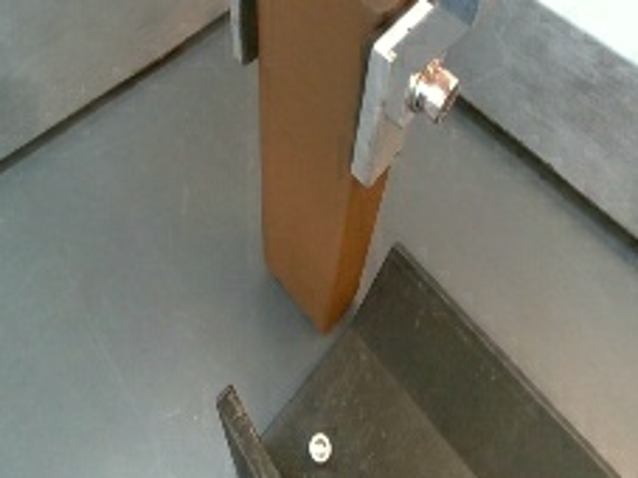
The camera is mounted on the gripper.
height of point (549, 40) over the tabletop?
1.8 inches
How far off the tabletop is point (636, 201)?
0.8 inches
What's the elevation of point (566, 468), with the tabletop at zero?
1.2 inches
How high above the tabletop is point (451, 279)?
0.0 inches
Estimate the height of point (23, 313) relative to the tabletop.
0.0 inches
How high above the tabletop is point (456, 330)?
1.3 inches
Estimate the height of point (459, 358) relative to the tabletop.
1.1 inches
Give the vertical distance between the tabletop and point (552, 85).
1.3 inches
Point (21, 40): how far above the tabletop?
1.6 inches
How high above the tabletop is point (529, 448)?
1.0 inches
